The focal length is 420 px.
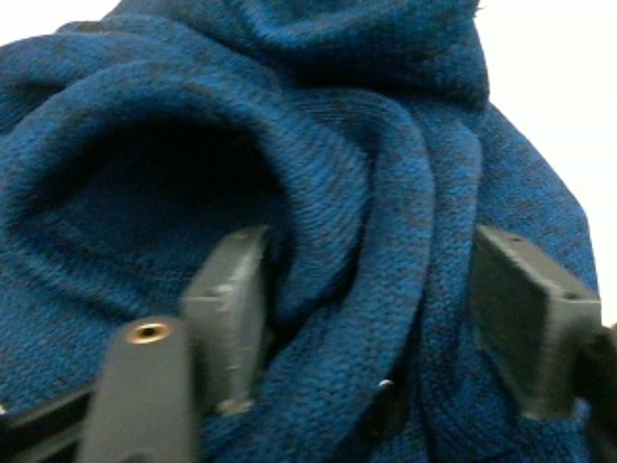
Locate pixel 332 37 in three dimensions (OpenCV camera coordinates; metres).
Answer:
(0.006, -0.046, 0.098)

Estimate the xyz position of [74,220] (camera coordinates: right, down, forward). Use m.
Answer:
(-0.061, -0.003, 0.112)

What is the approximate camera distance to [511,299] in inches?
3.10

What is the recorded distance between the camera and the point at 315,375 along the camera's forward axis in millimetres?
83

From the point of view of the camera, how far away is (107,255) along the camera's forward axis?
11.3 centimetres

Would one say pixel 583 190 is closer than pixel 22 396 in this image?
No

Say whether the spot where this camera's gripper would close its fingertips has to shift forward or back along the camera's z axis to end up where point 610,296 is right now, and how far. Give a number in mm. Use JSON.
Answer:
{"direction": "forward", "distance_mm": 36}

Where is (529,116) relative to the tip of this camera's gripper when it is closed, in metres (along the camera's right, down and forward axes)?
(0.084, -0.060, 0.071)

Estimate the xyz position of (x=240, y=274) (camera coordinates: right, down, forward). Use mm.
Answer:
(-13, 8, 79)

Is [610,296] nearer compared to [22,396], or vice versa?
[22,396]

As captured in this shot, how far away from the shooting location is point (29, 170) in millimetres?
97

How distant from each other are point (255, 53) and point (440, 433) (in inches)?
4.05

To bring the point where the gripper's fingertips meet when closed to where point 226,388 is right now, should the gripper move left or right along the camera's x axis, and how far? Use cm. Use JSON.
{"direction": "left", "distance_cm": 3.1}

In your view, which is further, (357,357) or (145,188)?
(145,188)

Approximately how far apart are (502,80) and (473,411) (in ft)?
0.531

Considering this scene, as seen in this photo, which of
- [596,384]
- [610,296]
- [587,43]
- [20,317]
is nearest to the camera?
[596,384]

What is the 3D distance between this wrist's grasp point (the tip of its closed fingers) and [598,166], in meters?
0.132

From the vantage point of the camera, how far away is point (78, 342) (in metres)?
0.099

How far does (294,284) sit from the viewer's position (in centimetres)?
9.5

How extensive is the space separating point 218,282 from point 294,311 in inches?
0.96

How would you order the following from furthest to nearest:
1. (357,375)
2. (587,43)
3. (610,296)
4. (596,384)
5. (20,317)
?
(587,43)
(610,296)
(20,317)
(357,375)
(596,384)

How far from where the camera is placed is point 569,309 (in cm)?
6.6

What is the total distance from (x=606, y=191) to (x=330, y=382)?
159mm

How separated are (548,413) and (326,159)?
67 mm

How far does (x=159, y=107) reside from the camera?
0.092 m

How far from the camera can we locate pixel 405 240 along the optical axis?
0.091 metres

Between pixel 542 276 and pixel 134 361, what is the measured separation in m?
0.068
